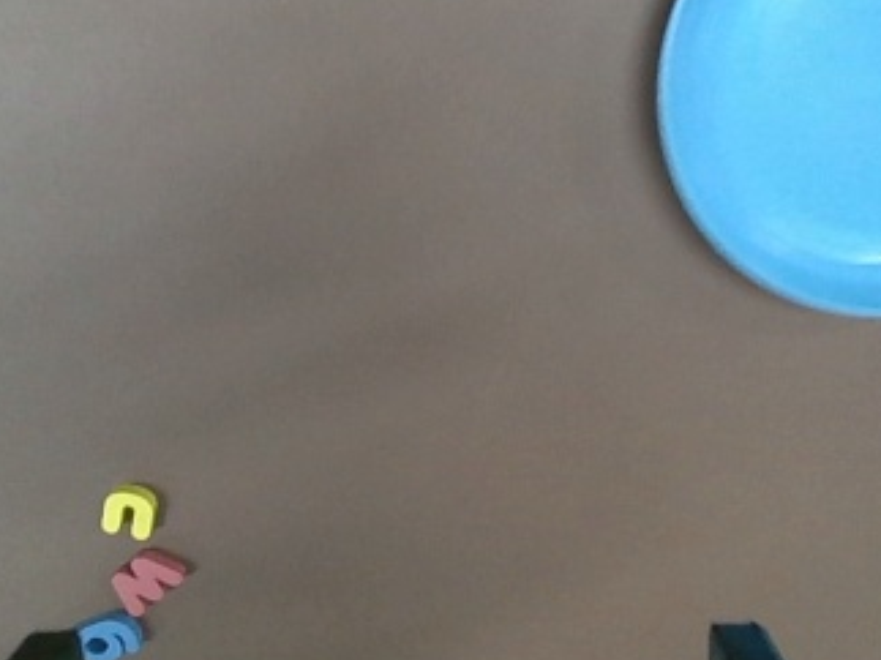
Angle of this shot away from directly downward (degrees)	23
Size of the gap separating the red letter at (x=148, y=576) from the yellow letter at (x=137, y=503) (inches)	0.4
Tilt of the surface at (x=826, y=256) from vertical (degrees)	66
